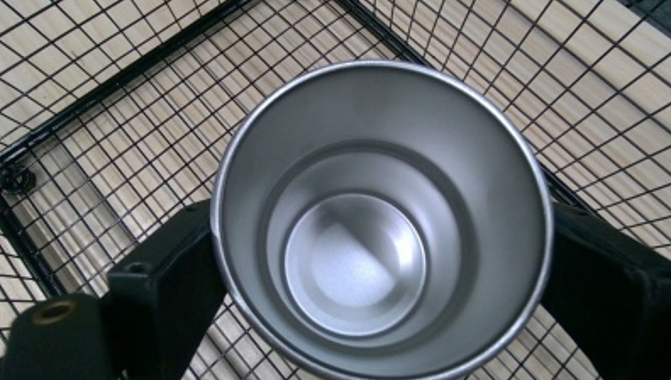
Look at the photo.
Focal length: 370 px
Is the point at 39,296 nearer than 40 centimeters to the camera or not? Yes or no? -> Yes
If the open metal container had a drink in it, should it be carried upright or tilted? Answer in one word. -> Upright
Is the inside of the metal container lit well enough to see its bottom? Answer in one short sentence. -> Yes, there is enough light to see the bottom clearly.
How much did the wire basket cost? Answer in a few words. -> Can't tell from the photo.
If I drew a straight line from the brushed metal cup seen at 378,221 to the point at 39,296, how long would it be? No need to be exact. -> 16 centimeters
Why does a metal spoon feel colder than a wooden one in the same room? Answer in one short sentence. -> Metal conducts heat away from your hand faster than wood does.
